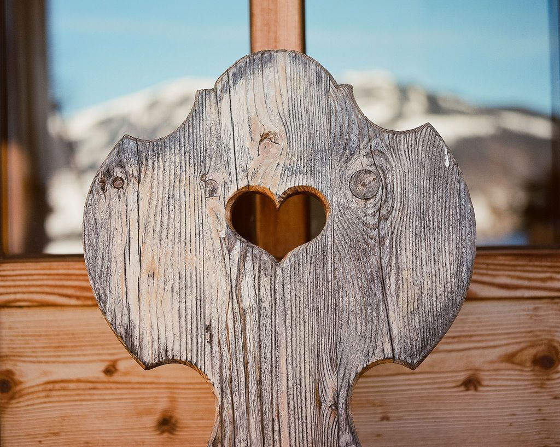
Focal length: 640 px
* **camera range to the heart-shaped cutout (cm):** 56.8
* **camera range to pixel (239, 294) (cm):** 46.5
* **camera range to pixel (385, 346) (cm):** 46.0
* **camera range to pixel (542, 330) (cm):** 58.2
